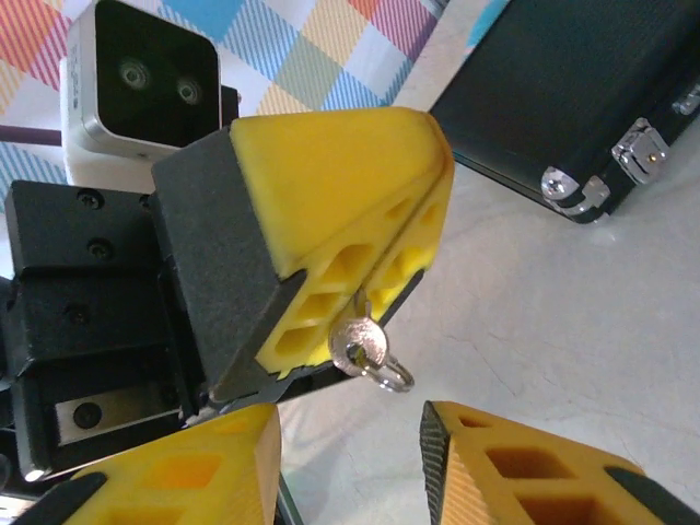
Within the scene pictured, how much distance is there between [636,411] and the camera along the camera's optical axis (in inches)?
9.29

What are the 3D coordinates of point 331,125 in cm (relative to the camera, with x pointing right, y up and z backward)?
(-0.2, 2.7, -8.3)

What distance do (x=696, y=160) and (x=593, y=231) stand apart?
2.78 inches

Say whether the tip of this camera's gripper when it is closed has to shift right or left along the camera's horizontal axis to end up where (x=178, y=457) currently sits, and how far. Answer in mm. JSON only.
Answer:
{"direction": "left", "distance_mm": 29}

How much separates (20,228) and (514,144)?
298mm

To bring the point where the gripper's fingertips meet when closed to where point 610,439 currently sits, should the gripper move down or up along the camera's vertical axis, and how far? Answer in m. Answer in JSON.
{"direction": "down", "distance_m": 0.063}

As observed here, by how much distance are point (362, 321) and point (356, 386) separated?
1.187ft

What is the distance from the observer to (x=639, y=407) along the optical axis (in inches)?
9.27

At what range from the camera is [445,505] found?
73 mm

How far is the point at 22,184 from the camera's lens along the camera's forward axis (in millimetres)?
101

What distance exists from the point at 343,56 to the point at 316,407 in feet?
1.794

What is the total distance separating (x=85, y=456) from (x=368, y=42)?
74.7 cm

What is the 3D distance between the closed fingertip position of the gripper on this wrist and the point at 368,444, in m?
0.324

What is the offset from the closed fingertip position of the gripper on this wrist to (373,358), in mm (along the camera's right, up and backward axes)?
(5, 14, -2)

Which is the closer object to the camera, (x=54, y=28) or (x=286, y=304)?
(x=286, y=304)

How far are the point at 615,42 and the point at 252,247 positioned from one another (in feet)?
1.006

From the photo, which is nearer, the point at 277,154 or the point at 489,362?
the point at 277,154

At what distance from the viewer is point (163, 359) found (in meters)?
0.112

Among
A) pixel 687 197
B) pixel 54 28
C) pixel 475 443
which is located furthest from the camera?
pixel 54 28

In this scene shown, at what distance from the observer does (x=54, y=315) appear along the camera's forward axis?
9.5 centimetres

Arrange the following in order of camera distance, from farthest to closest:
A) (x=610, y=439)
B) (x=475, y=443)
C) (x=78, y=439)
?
(x=610, y=439), (x=78, y=439), (x=475, y=443)

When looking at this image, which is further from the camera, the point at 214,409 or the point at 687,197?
the point at 687,197

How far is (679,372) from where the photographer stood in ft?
0.747

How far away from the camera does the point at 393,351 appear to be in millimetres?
418

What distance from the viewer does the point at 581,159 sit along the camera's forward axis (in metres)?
0.262

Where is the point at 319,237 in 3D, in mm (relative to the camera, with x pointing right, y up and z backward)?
(-4, 5, -76)

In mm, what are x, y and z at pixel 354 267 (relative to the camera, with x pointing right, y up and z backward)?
(2, -1, -88)
